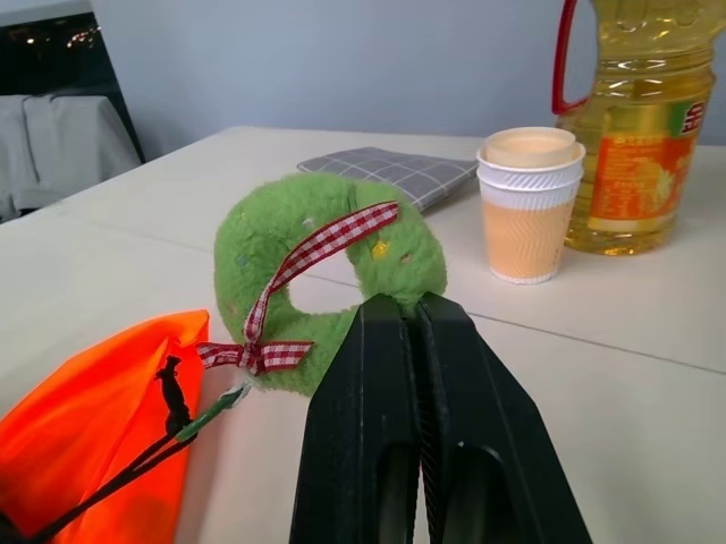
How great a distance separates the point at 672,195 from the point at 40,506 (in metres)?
0.45

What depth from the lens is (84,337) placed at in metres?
0.37

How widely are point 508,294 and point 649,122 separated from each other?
15.5cm

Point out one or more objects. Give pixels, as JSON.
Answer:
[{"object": "green plush ring", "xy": [329, 273]}]

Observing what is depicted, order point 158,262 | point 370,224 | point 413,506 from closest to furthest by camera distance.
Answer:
1. point 413,506
2. point 370,224
3. point 158,262

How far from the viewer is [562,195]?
31.1cm

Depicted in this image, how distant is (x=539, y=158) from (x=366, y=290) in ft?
0.79

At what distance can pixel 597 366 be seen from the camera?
26.1 cm

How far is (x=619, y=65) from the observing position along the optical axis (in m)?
0.31

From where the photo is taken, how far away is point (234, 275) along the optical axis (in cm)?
11.0

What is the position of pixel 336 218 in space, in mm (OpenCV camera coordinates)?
(-5, -13, 107)

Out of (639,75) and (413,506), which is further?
(639,75)

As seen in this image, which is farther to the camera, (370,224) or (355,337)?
(370,224)

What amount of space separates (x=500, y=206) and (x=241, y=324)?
0.833 ft

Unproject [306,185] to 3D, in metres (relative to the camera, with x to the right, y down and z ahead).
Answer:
(-0.012, -0.021, 0.110)

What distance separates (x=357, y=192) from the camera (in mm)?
108

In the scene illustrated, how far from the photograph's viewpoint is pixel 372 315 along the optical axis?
0.08 m

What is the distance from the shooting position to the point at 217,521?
0.22m
